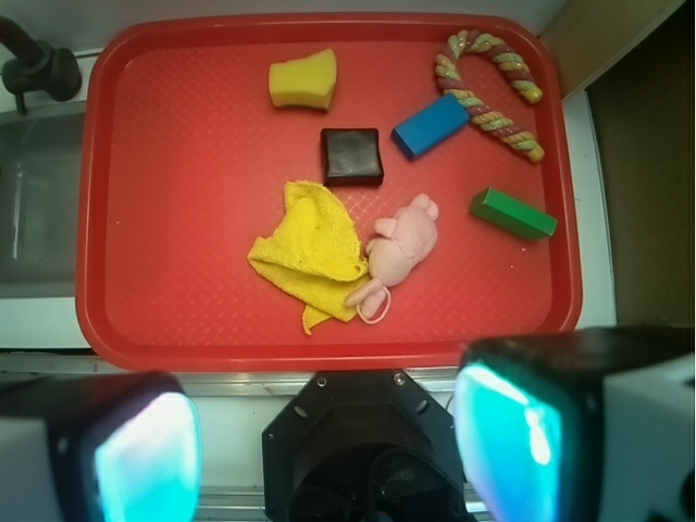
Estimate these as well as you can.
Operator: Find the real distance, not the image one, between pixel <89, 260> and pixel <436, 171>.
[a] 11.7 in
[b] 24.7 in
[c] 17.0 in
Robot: a
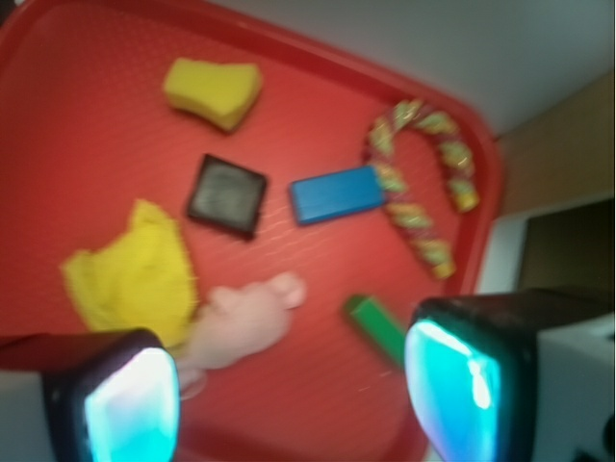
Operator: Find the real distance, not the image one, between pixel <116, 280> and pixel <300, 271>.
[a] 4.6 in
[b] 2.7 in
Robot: a
